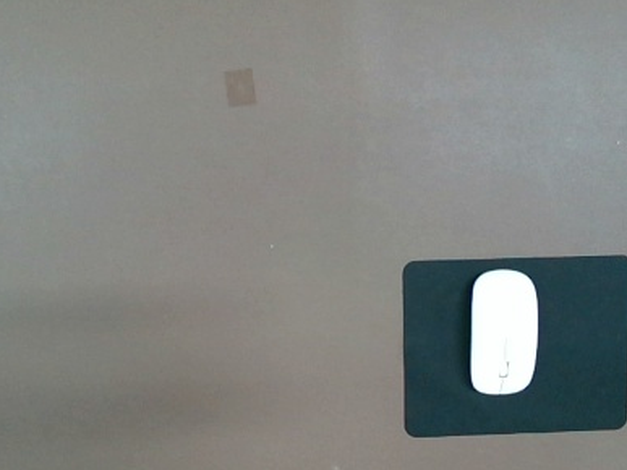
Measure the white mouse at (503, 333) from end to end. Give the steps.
Actual size ≈ 11.3 cm
Endpoints: (503, 269), (503, 394)
Size in pixels = 394 - 269 = 125 px
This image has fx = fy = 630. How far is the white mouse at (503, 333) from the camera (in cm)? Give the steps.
Distance from the camera = focal length × actual size / size in pixels = 630 × 11.3 / 125 = 57.0 cm
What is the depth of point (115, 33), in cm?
52.4
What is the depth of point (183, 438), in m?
0.574
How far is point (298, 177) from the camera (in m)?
0.545
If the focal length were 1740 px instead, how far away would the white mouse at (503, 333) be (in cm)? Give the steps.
Distance from the camera = focal length × actual size / size in pixels = 1740 × 11.3 / 125 = 157.3 cm
